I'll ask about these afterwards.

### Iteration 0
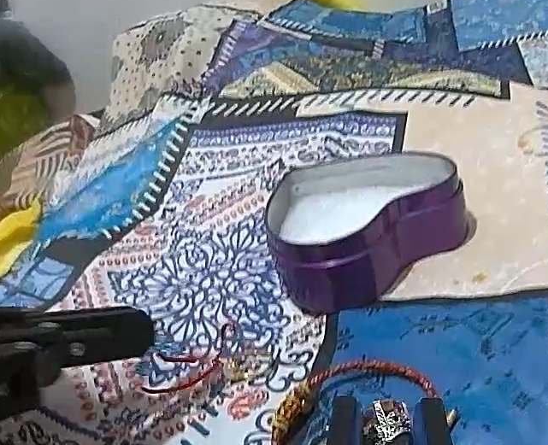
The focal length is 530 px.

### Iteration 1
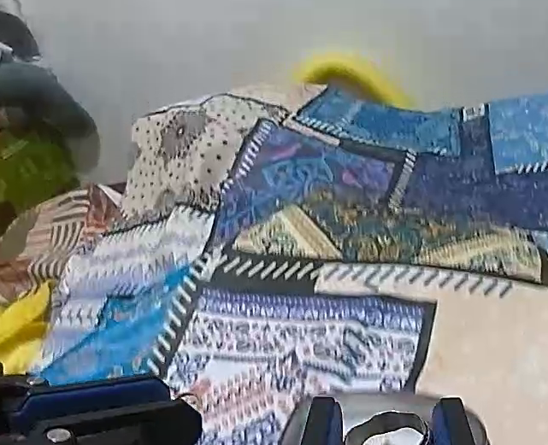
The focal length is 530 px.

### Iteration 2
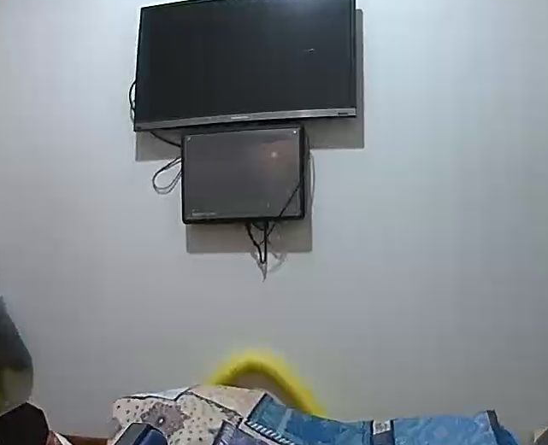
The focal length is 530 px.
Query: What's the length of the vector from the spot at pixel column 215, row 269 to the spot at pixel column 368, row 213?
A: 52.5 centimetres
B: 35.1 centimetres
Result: A: 52.5 centimetres
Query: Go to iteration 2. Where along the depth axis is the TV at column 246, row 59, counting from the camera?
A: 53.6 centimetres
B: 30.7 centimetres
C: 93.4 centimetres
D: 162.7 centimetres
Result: D: 162.7 centimetres
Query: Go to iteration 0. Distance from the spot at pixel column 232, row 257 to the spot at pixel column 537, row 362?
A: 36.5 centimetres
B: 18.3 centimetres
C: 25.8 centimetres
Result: B: 18.3 centimetres
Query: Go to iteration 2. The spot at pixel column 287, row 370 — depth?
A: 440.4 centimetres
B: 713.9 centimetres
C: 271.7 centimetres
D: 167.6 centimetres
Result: D: 167.6 centimetres
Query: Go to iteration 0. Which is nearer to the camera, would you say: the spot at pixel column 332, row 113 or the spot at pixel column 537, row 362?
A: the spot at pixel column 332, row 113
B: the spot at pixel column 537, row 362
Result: B: the spot at pixel column 537, row 362
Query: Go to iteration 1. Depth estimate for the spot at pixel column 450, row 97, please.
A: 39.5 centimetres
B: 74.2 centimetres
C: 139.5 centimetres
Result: C: 139.5 centimetres
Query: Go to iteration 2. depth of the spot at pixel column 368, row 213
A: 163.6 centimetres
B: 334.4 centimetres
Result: A: 163.6 centimetres
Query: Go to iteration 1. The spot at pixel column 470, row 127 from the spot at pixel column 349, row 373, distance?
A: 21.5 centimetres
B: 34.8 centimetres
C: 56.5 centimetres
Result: C: 56.5 centimetres
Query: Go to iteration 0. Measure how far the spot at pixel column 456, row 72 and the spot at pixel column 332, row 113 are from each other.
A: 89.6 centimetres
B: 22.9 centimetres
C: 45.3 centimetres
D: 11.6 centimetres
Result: D: 11.6 centimetres
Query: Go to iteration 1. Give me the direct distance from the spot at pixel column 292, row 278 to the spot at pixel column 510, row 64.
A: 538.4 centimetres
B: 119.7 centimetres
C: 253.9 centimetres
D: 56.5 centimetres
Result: B: 119.7 centimetres
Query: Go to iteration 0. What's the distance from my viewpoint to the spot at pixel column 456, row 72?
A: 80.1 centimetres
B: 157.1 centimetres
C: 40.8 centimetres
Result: C: 40.8 centimetres
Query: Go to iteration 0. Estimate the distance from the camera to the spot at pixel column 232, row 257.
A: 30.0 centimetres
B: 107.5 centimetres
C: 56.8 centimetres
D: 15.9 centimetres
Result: A: 30.0 centimetres
